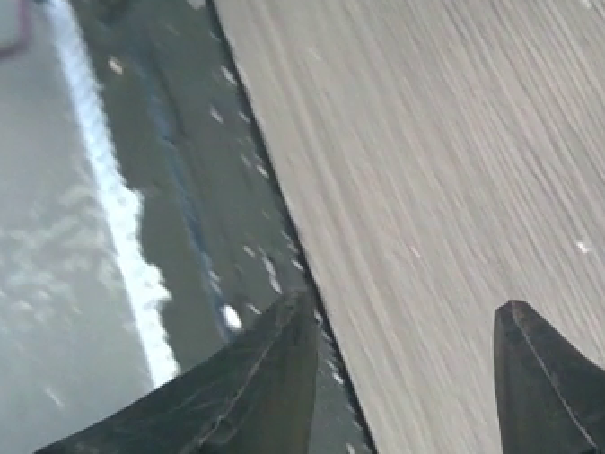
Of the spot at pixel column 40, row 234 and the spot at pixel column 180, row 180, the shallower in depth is the spot at pixel column 180, row 180.
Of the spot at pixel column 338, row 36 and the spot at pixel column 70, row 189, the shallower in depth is the spot at pixel column 338, row 36.
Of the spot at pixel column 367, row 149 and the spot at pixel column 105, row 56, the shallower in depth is the spot at pixel column 367, row 149.
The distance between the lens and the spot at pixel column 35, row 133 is 21.6 inches.
